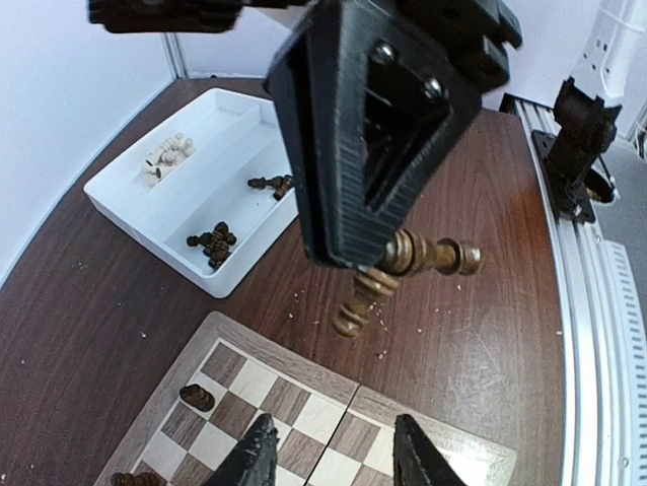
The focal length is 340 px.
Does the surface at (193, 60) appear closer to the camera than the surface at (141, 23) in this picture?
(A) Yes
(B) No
B

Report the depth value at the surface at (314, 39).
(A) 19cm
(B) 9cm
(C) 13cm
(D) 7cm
B

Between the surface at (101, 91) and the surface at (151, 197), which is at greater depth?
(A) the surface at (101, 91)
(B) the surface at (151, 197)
A

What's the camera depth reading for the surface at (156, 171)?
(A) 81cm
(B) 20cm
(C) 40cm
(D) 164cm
C

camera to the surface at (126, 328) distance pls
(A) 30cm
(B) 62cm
A

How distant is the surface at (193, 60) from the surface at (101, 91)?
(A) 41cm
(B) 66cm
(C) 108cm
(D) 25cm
D

